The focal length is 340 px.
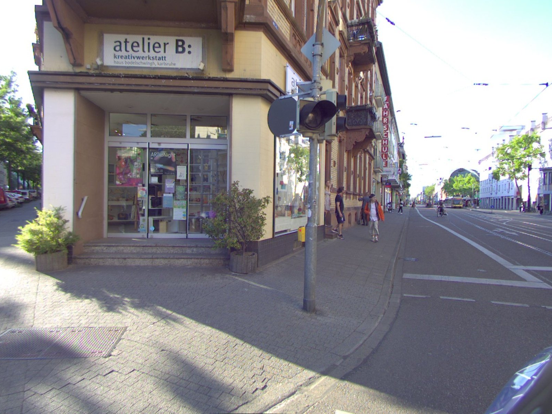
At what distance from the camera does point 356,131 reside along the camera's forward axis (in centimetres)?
1607

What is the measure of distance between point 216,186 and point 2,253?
4954 millimetres

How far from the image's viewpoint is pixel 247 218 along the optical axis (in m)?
6.11

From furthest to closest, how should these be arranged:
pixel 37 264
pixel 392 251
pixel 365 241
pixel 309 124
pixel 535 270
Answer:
pixel 365 241 → pixel 392 251 → pixel 535 270 → pixel 37 264 → pixel 309 124

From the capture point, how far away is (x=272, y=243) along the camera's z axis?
720 centimetres

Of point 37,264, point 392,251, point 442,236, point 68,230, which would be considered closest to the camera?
point 37,264

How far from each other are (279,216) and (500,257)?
647 centimetres

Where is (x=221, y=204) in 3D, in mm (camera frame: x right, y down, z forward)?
(-978, -48, 6064)

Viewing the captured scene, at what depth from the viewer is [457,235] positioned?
1583cm

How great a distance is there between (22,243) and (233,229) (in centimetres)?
362

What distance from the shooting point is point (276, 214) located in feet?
23.6

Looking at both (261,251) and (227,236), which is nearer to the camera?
(227,236)

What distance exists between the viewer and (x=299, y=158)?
37.6 feet

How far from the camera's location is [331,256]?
8.39 m

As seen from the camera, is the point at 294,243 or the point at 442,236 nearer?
the point at 294,243

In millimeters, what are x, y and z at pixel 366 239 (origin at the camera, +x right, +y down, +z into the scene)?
(3156, 1106, 12213)

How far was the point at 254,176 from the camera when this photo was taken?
21.7ft

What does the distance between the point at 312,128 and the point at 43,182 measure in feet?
16.5

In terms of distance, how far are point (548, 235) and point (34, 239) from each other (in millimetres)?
19716

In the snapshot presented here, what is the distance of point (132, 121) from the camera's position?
8.19m

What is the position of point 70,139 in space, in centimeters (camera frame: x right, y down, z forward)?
(-384, -121, 615)

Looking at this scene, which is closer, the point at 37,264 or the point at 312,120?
the point at 312,120

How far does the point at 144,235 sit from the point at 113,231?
177cm
